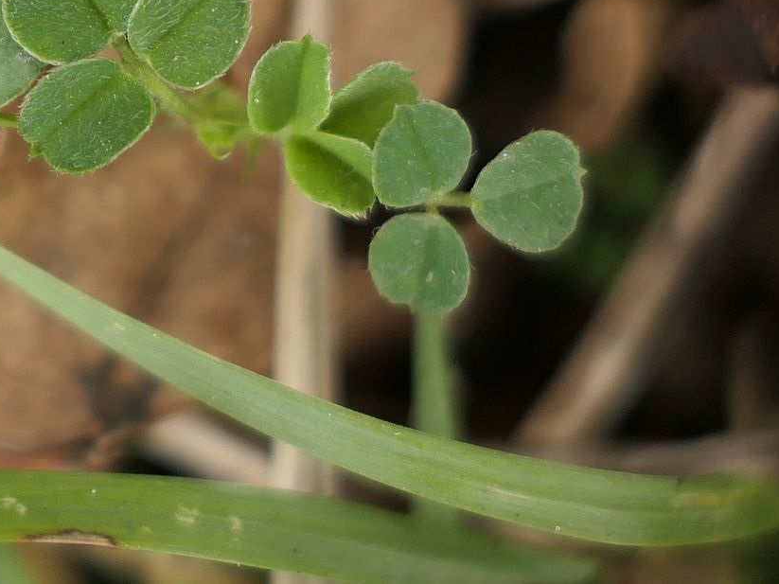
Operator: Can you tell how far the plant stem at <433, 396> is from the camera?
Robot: Approximately 8.8 centimetres.
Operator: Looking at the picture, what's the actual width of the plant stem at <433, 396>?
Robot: Approximately 0.2 centimetres.
